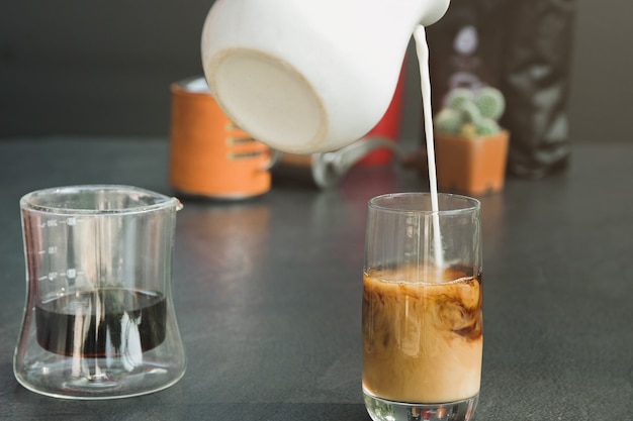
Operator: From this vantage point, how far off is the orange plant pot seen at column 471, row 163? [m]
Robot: 1.42
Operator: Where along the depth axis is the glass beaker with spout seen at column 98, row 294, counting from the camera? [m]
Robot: 0.93
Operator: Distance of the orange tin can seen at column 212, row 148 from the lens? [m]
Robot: 1.35
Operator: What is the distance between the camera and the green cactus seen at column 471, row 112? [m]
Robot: 1.43
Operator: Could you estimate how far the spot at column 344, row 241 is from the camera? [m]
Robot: 1.24
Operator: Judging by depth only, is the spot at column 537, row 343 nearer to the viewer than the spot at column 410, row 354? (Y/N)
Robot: N.
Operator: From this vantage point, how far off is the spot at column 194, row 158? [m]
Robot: 1.36
